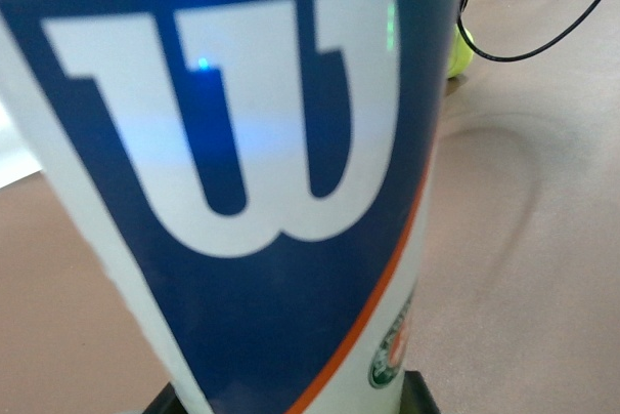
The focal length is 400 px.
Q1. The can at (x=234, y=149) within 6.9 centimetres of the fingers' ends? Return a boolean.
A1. False

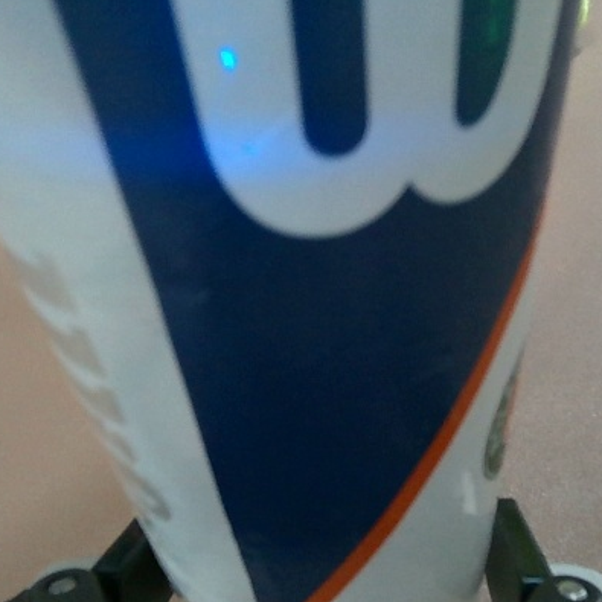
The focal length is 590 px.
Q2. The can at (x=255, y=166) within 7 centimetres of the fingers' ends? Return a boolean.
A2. False

